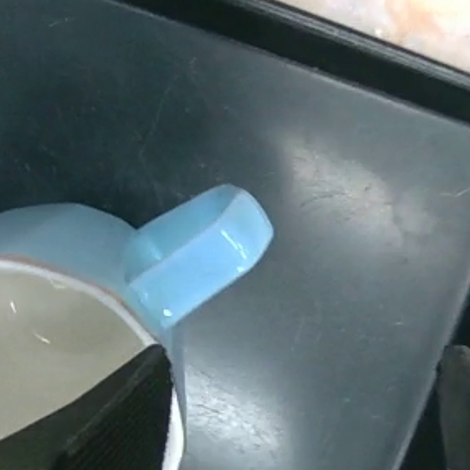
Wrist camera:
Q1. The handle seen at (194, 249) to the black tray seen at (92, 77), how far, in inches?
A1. Best guess: 4.5 inches.

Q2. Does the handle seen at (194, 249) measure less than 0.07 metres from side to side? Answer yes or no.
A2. yes

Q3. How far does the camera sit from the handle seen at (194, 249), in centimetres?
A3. Approximately 16.8 centimetres.

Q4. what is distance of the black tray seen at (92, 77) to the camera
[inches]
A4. About 9.8 inches from the camera.

